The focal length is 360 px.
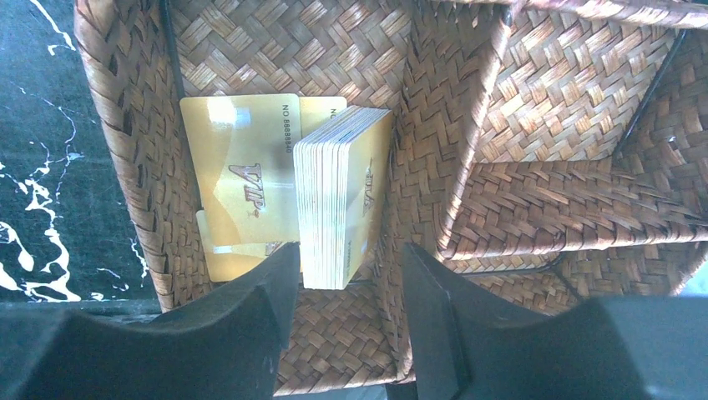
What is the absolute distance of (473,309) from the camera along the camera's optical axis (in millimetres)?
75

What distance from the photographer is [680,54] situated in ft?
0.639

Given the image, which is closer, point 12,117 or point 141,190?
point 141,190

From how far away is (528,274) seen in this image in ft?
0.916

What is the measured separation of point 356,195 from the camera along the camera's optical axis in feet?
0.566

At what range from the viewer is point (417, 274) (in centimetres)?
11.0

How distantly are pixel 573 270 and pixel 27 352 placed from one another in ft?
1.008

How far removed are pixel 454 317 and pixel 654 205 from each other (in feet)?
0.614

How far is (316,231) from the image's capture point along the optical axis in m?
0.169

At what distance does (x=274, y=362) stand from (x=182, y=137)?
115 millimetres

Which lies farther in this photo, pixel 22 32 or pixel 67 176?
pixel 67 176

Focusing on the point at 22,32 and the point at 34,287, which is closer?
the point at 22,32

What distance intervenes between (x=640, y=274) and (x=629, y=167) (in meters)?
0.067

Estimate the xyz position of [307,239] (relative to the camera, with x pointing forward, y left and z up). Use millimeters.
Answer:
(170, 22, -17)

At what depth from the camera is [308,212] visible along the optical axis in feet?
0.534

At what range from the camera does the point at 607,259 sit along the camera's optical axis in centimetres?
24.1

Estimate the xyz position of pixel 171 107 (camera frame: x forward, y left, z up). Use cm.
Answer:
(15.3, 7.8, 4.1)

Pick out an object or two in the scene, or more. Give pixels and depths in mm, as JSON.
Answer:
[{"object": "credit cards", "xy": [338, 200], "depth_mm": 161}, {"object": "woven basket", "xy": [534, 125], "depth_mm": 213}]
